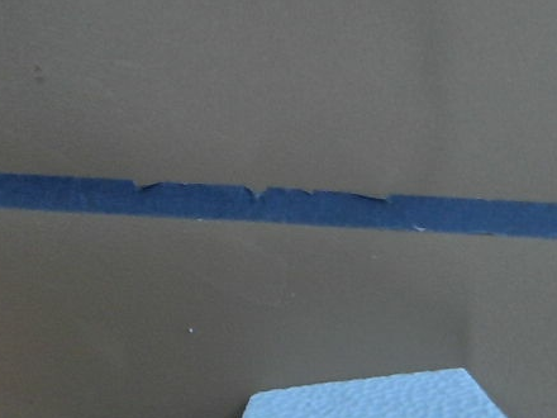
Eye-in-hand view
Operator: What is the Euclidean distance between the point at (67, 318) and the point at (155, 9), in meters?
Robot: They're about 0.089 m apart.
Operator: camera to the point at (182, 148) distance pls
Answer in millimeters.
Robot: Somewhere near 164 mm.
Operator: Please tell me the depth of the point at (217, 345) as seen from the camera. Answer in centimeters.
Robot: It's roughly 16.5 cm from the lens.
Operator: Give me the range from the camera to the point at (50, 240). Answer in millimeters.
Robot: Somewhere near 169 mm.
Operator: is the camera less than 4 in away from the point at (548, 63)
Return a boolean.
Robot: false
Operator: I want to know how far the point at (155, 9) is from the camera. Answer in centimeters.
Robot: Approximately 16.4 cm.
